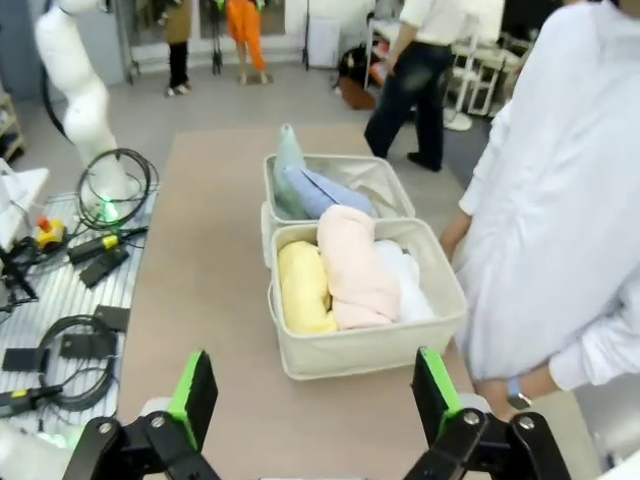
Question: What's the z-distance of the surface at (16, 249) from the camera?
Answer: 864 millimetres.

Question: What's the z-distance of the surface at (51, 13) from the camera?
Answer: 575 millimetres.

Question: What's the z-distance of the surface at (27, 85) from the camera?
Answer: 3518 millimetres.

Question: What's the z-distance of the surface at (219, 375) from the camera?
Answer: 566 millimetres.

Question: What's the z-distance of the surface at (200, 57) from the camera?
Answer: 3733 millimetres.

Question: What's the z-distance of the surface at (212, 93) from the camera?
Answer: 3358 millimetres.

